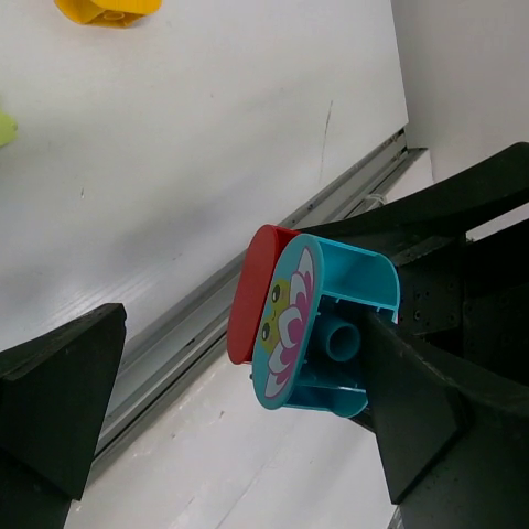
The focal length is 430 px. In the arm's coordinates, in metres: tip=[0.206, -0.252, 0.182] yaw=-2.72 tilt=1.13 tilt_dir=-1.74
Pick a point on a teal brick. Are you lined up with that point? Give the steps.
Teal brick: pixel (338, 320)
Going straight down, the gripper lands at: (29, 288)
Gap right in the image ≈ 0.014 m
Gap up in the image ≈ 0.000 m
Image right, in the arm's axes = (cos(yaw), sin(yaw)) = (cos(-2.72), sin(-2.72)) = (-0.912, -0.409)
Image up, in the arm's axes = (-sin(yaw), cos(yaw)) = (0.409, -0.912)
Move = gap right × image right + gap up × image up = 0.014 × (-0.912, -0.409) + 0.000 × (0.409, -0.912) = (-0.013, -0.006) m
Goal = tip + move = (0.206, -0.252) + (-0.013, -0.006) = (0.193, -0.258) m
Distance to move = √((-0.013)² + (-0.006)²) = 0.014 m
Lined up (within 0.02 m)? 0.014 < 0.02, so yes
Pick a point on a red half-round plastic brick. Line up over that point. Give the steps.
Red half-round plastic brick: pixel (250, 292)
Going straight down, the gripper lands at: (29, 288)
Gap right in the image ≈ 0.038 m
Gap up in the image ≈ 0.004 m
Image right, in the arm's axes = (cos(yaw), sin(yaw)) = (cos(-2.72), sin(-2.72)) = (-0.912, -0.409)
Image up, in the arm's axes = (-sin(yaw), cos(yaw)) = (0.409, -0.912)
Move = gap right × image right + gap up × image up = 0.038 × (-0.912, -0.409) + 0.004 × (0.409, -0.912) = (-0.033, -0.019) m
Goal = tip + move = (0.206, -0.252) + (-0.033, -0.019) = (0.173, -0.271) m
Distance to move = √((-0.033)² + (-0.019)²) = 0.038 m
Already lined up (within 0.02 m)? 0.038 ≥ 0.02, so no
